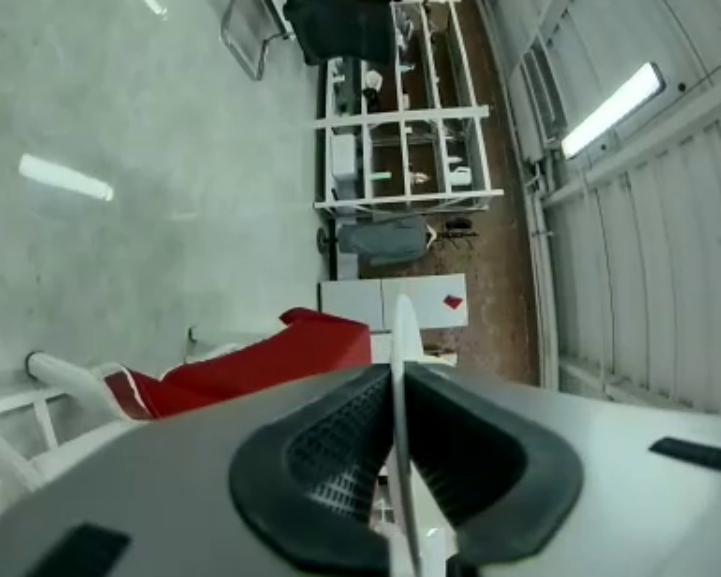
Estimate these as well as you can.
Depth reading at point (158, 182) in meters? Answer in a sentence.
In this image, the depth of point (158, 182) is roughly 0.79 meters.
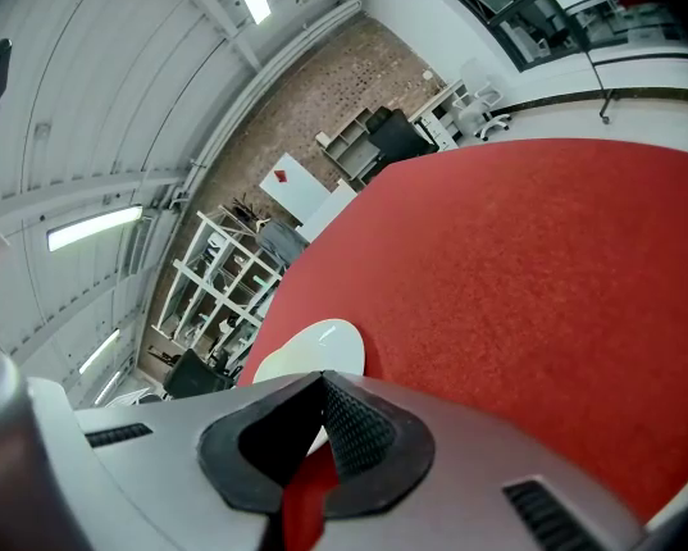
Depth reading at point (336, 176) in meters? Answer in a sentence.
In this image, the depth of point (336, 176) is roughly 2.29 meters.
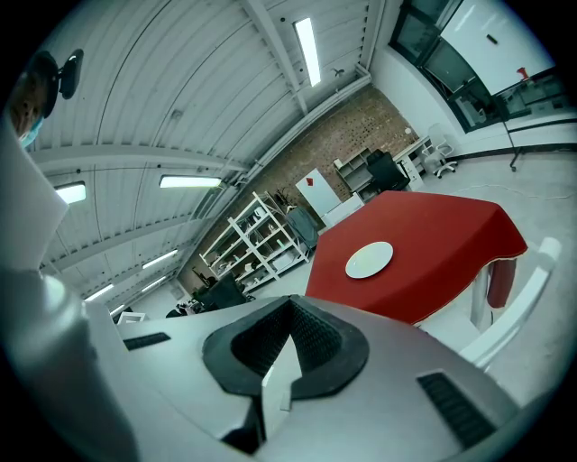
Depth reading at point (255, 257) in meters? Answer in a sentence.
In this image, the depth of point (255, 257) is roughly 3.01 meters.
